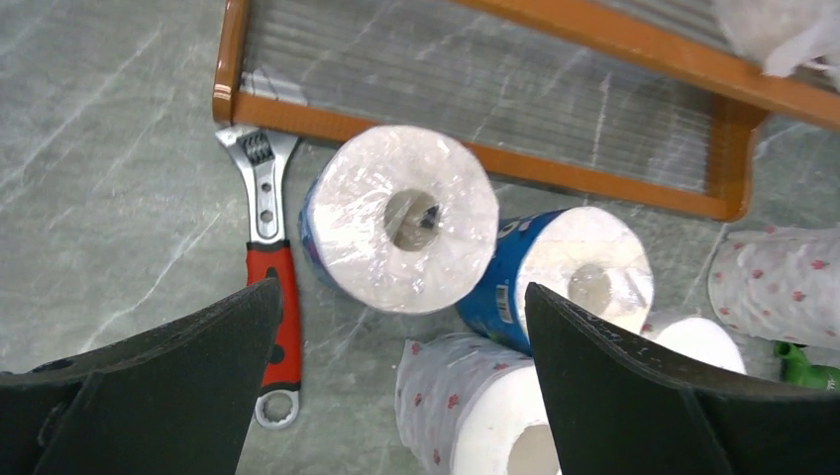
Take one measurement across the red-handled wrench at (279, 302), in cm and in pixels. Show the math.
Physical span ≈ 20.9 cm
Edges: (256, 127), (295, 417)
Span in the image = √((295 - 256)² + (417 - 127)²) = 293 px
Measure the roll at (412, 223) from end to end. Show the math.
Physical span ≈ 10.8 cm
Edges: (319, 174), (487, 263)
Span in the image = √((487 - 319)² + (263 - 174)²) = 190 px
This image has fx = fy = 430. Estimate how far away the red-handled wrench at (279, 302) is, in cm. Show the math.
Distance = focal length · physical span / span in the image = 430 · 20.9 / 293 = 30.7 cm
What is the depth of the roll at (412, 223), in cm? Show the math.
Distance = focal length · physical span / span in the image = 430 · 10.8 / 190 = 24.4 cm
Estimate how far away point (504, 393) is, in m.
0.245
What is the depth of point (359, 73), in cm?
33.5
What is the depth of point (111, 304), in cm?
28.0
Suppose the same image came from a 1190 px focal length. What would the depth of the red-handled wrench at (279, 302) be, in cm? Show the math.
Distance = focal length · physical span / span in the image = 1190 · 20.9 / 293 = 84.9 cm
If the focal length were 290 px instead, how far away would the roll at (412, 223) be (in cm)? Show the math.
Distance = focal length · physical span / span in the image = 290 · 10.8 / 190 = 16.5 cm
